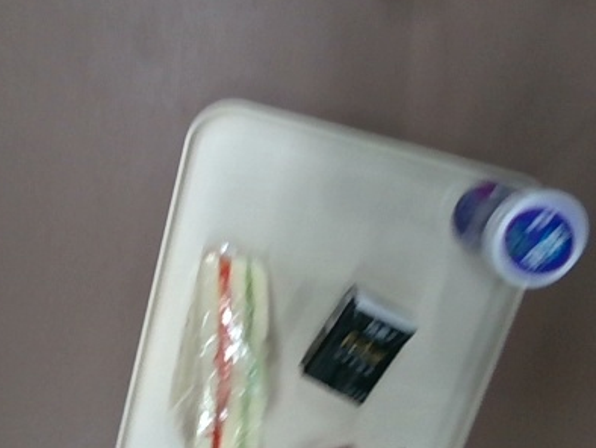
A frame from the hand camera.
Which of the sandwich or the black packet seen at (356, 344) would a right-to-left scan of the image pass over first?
the black packet
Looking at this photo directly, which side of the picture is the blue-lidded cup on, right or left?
right
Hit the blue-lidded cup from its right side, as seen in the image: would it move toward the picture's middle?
yes
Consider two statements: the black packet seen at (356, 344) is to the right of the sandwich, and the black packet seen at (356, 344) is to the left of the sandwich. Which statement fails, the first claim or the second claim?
the second claim
